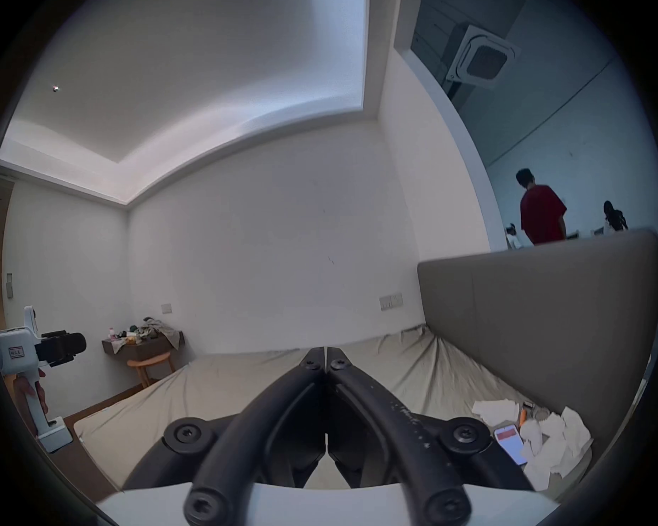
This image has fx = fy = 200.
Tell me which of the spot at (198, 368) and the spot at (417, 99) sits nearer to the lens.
The spot at (417, 99) is in front.
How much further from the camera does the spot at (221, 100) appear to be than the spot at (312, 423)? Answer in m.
Roughly 1.26 metres.
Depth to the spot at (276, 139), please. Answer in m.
It's 1.63 metres away.
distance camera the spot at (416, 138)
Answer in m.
Estimated at 1.01 metres.
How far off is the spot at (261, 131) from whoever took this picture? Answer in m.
Somewhere near 1.49 metres.
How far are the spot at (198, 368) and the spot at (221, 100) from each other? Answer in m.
Roughly 2.41 metres.
